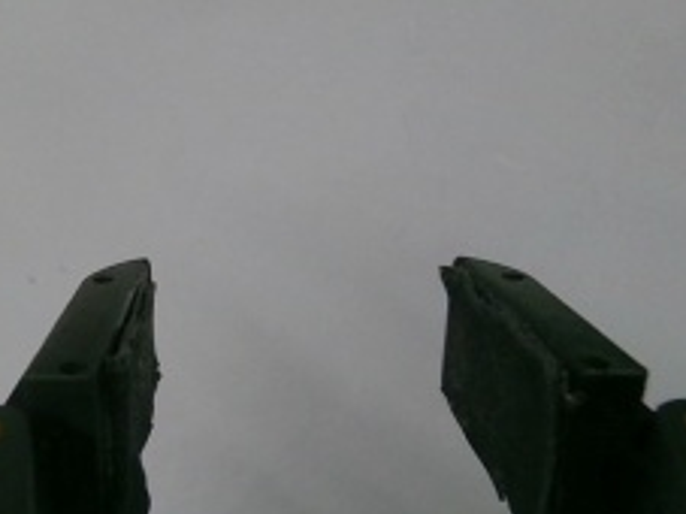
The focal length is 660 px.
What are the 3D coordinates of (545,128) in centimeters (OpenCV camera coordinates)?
(6.3, -4.1, 21.9)

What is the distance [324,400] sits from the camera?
168 millimetres

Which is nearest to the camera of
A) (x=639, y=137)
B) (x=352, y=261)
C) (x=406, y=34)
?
(x=352, y=261)

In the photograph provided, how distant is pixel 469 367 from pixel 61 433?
5.6cm

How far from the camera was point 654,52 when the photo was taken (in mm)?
238

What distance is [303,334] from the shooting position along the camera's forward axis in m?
0.179

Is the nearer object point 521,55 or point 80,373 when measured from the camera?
point 80,373

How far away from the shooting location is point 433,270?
0.190 metres

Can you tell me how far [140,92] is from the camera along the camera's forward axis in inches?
9.13

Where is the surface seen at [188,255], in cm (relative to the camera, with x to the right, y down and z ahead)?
(-4.6, 0.0, 19.3)

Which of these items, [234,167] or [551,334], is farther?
[234,167]

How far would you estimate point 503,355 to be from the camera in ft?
0.280

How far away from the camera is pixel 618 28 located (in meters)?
0.245

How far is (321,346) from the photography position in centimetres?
17.7

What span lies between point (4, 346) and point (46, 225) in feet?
0.142

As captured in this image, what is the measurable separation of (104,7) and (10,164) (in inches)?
3.41

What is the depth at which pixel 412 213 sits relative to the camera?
0.201 meters

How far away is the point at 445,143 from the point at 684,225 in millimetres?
70

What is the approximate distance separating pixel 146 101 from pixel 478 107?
115mm

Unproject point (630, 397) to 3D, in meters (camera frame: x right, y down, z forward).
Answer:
(0.030, 0.015, 0.074)

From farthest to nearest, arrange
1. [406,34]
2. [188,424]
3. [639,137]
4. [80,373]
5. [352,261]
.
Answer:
1. [406,34]
2. [639,137]
3. [352,261]
4. [188,424]
5. [80,373]

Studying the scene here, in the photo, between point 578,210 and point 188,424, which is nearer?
point 188,424

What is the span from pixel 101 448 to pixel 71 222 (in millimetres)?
149
